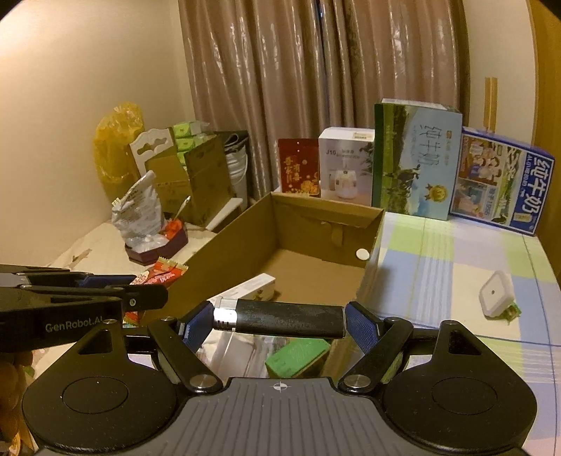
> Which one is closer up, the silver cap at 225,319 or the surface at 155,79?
The silver cap at 225,319
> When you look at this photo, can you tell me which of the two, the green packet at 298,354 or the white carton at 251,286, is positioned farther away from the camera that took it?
The white carton
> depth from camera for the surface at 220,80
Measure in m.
1.581 meters
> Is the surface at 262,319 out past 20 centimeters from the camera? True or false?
False
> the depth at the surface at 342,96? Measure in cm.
131.6 centimeters
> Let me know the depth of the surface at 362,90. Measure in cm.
125.3 centimeters
